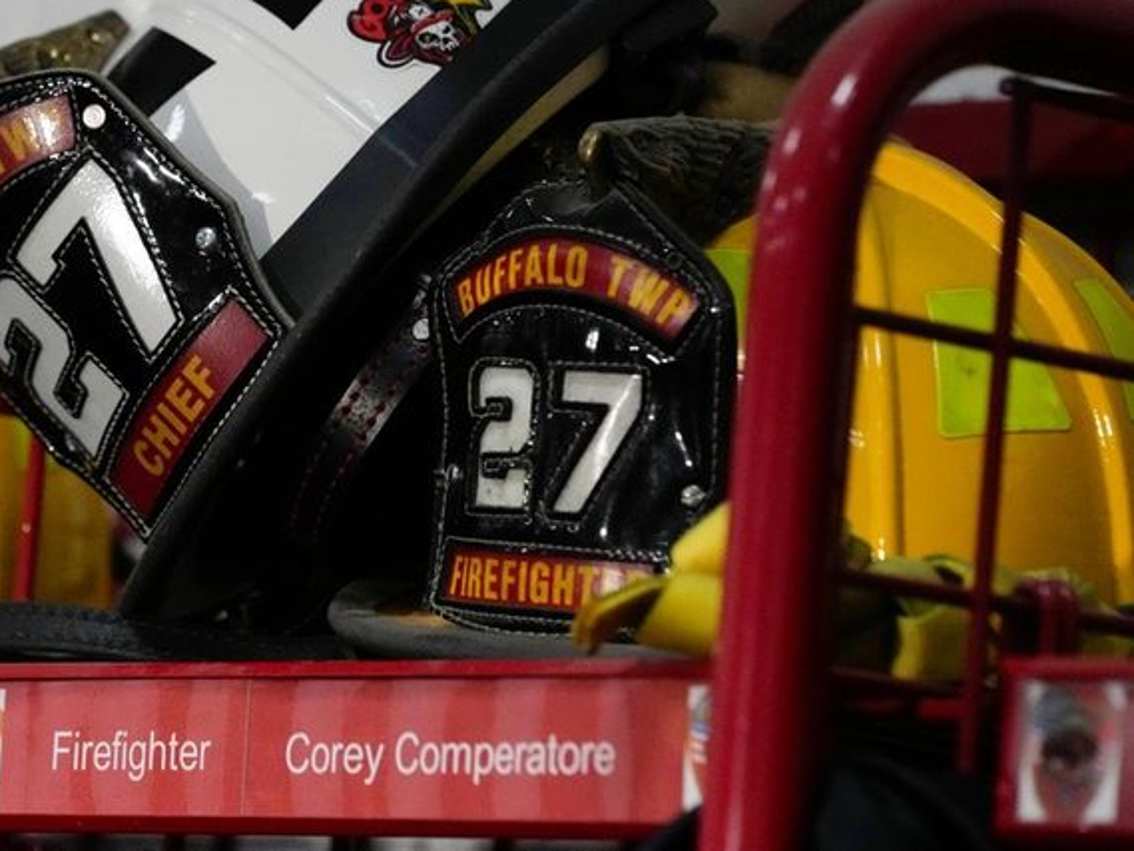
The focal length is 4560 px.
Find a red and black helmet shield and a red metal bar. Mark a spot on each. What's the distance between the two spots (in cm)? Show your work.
Red and black helmet shield: pixel (572, 403), depth ~ 146.8 cm
Red metal bar: pixel (995, 441), depth ~ 137.1 cm
Gap in the image plane ~ 12.3 cm
Depth gap = 146.8 - 137.1 = 9.7 cm
Straight-line distance = sqrt(gap in the image plane**2 + depth gap**2) = sqrt(12.3**2 + 9.7**2) = 15.7 cm
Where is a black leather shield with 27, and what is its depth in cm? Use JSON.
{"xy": [84, 280], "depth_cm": 160.6}
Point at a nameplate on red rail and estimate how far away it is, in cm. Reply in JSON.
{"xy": [299, 750], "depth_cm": 144.7}
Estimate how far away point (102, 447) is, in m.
1.624
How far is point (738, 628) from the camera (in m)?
1.305
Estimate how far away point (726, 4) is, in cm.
166.4
